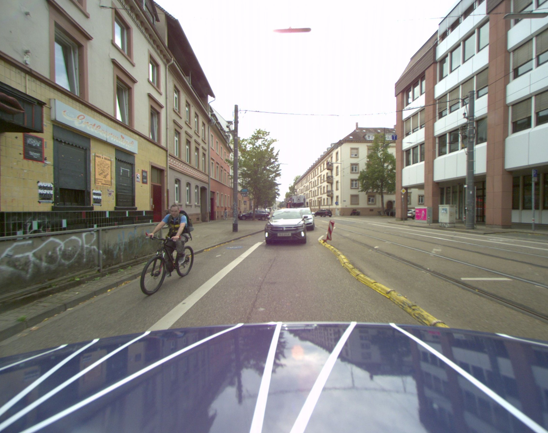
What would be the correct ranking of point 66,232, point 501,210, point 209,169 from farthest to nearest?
point 209,169
point 501,210
point 66,232

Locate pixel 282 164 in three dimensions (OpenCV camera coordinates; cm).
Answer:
(139, -791, 3328)

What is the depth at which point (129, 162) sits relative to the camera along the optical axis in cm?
1065

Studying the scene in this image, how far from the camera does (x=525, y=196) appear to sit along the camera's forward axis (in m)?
18.3

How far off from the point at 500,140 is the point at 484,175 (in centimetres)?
243

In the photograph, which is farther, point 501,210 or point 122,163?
point 501,210

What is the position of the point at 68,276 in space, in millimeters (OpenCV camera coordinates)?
(-3774, 1099, 4178)

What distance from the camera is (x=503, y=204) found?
44.4 feet

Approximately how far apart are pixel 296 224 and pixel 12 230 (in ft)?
27.5

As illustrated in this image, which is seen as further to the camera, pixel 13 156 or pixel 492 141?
pixel 492 141

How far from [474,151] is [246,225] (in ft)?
62.5

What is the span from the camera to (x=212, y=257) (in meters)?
7.79

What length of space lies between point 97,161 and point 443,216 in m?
21.0

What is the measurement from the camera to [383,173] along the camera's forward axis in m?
38.6

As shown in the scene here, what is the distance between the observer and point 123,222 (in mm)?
10292

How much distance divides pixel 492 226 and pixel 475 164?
4328mm

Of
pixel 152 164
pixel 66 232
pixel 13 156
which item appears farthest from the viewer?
pixel 152 164

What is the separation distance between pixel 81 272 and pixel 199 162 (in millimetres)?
18041

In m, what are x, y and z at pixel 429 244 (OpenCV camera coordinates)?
(7.02, 1.25, 9.74)

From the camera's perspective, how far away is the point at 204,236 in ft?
40.3

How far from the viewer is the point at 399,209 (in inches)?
982

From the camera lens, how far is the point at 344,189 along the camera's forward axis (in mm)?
43794

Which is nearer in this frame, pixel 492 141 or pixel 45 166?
pixel 45 166
